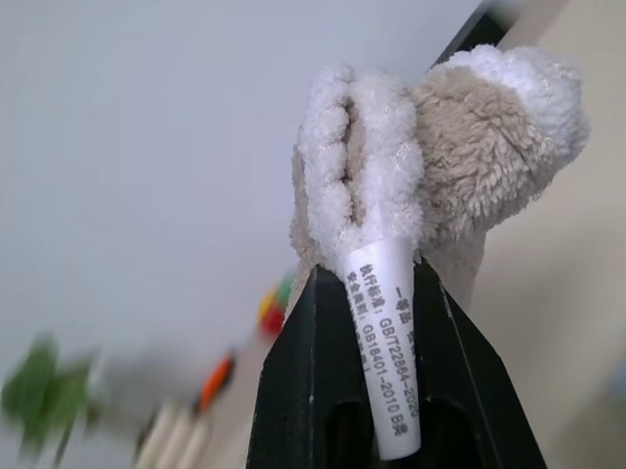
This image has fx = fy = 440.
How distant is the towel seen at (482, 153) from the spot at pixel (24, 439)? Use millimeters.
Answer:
669mm
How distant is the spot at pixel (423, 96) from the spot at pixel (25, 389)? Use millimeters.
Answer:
615mm
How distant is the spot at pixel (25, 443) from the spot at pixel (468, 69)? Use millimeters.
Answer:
673mm
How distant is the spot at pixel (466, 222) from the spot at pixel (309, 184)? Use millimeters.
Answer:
36mm
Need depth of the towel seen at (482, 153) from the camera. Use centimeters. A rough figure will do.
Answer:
9cm
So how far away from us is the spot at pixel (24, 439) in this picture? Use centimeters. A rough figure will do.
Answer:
56cm
